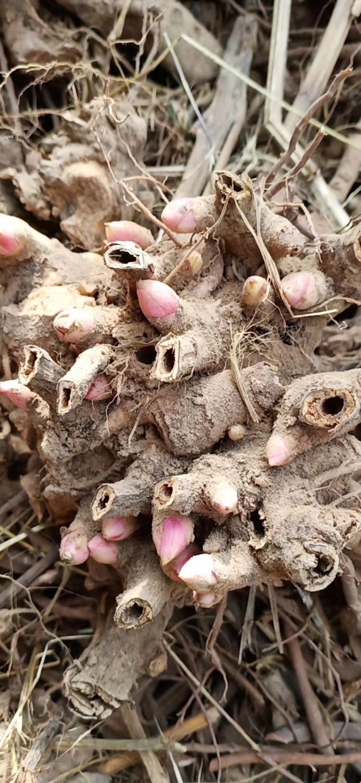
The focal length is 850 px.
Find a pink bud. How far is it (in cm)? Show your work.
Location: (174, 537)
Edges: (161, 563), (184, 517)
Size in pixels = √((184 - 161)² + (563 - 517)²) = 51 px
Real size ≈ 2.5 cm
Distance = focal length · real size / size in pixels = 850 · 2.5 / 51 = 41.7 cm
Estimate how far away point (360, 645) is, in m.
0.548
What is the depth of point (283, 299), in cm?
44.0
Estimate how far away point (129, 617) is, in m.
0.419
